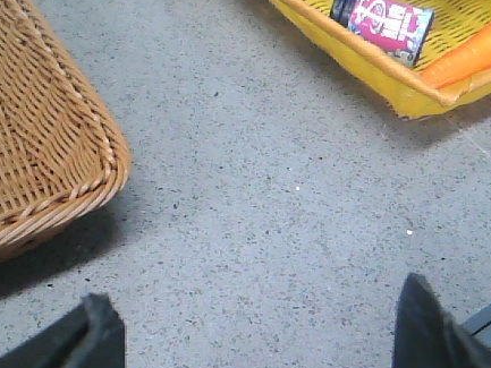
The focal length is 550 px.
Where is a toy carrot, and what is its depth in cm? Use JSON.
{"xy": [489, 50], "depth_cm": 44.7}
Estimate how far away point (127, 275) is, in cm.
32.3
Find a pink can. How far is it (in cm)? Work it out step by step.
Pixel: (381, 22)
Opposite edges: (332, 10), (424, 39)
Size in pixels = sqrt((424 - 332)^2 + (39 - 10)^2) = 96 px
Real size ≈ 7.7 cm
Distance = focal length * real size / size in pixels = 550 * 7.7 / 96 = 44.1 cm
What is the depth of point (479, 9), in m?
0.549
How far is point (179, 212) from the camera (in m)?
0.357
